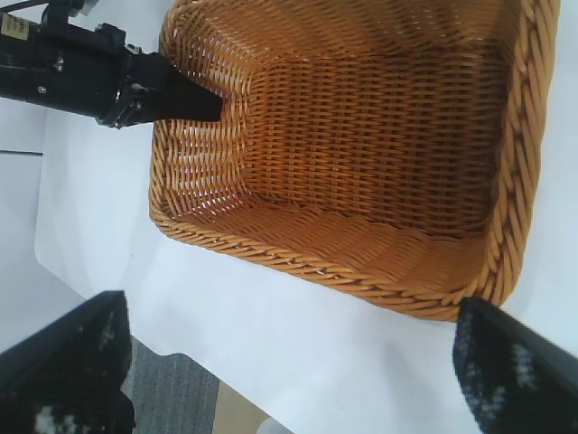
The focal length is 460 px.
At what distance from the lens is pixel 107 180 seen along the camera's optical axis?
60.0 centimetres

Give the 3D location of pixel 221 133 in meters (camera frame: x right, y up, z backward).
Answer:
(-0.065, 0.067, -0.387)

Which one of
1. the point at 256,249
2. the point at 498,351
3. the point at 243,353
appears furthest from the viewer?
the point at 243,353

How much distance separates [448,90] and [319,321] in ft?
0.677

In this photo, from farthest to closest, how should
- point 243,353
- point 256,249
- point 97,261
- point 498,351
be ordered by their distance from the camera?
point 97,261 > point 243,353 > point 256,249 > point 498,351

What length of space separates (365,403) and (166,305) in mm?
262

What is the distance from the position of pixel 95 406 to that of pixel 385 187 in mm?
251

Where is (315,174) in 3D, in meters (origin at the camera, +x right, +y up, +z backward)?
(0.013, 0.030, -0.360)

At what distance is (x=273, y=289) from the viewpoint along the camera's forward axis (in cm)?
41.6

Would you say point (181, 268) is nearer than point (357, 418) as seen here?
No

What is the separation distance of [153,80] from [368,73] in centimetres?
14.8

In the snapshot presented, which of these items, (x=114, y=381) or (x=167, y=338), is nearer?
(x=114, y=381)

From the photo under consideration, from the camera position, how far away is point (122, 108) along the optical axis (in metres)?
0.305

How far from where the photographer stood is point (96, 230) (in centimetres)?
62.1

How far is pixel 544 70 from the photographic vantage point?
0.640 feet

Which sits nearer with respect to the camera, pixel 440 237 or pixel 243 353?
pixel 440 237

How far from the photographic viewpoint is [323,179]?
1.165 feet

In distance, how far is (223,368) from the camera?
464 mm

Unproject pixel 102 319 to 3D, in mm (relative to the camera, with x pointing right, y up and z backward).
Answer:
(-44, -24, -103)

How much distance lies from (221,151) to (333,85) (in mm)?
110

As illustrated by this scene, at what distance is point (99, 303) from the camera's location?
106 millimetres

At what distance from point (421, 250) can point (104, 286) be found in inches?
18.66

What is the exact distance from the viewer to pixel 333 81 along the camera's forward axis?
13.75 inches
